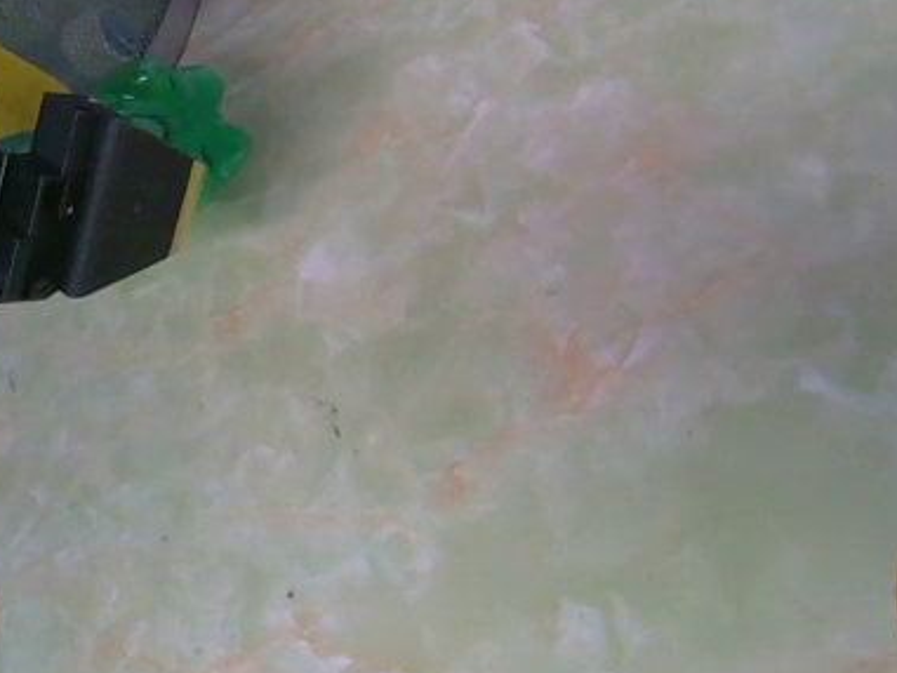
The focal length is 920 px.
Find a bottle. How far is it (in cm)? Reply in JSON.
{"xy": [182, 107], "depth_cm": 35.0}
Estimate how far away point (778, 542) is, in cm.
22.2
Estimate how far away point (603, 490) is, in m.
0.251
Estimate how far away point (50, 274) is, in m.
0.279
